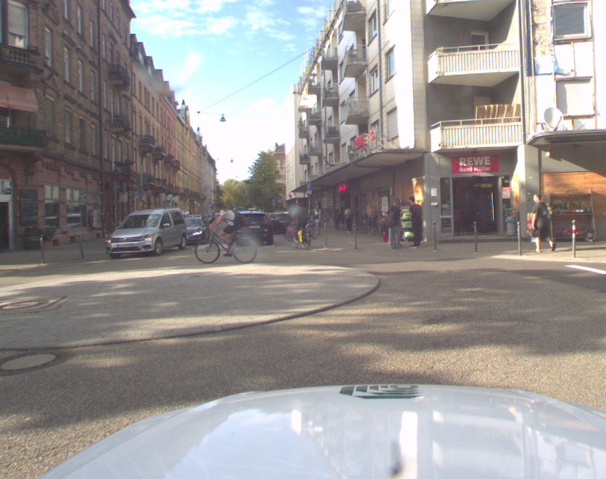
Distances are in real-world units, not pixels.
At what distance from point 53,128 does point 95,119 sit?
25.2 feet

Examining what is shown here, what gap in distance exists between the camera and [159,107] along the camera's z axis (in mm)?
57321

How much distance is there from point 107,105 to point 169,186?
82.5ft

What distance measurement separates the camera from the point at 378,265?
1191 centimetres

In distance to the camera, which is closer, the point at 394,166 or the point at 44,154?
the point at 394,166

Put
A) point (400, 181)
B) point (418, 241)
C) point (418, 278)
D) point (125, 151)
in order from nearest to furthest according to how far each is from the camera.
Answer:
point (418, 278) < point (418, 241) < point (400, 181) < point (125, 151)

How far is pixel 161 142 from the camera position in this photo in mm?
59761

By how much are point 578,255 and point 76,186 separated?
2731cm

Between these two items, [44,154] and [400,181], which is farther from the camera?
[44,154]

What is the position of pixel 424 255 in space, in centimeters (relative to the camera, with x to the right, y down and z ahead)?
(378, 47, 1437)

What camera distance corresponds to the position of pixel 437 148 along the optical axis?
58.6 feet

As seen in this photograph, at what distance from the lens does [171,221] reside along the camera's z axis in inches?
802

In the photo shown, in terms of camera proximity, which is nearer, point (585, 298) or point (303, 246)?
point (585, 298)

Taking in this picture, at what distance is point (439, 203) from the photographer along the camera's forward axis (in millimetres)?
18386

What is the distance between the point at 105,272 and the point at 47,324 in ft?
23.2

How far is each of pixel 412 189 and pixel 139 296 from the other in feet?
46.9

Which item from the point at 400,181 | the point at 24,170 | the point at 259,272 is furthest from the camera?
the point at 24,170

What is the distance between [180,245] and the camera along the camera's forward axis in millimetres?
21594

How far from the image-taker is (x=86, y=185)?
1247 inches

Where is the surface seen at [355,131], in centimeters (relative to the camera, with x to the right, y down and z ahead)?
(334, -650, 2851)

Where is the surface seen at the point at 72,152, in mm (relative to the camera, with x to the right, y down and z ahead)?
(-12672, -4938, 29069)

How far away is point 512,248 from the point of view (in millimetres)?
14262

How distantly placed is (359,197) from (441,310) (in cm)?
2496
